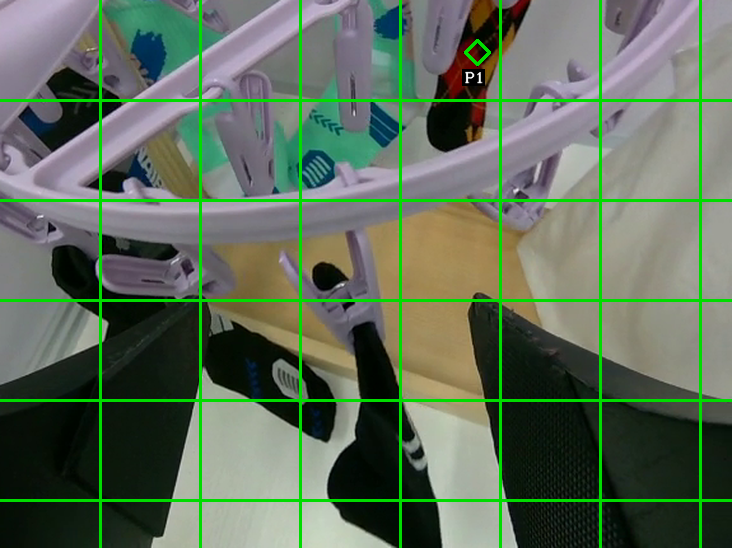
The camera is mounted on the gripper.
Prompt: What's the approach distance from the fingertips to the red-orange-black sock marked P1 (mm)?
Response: about 270 mm

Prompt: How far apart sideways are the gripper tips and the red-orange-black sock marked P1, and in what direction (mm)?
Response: 107 mm to the right

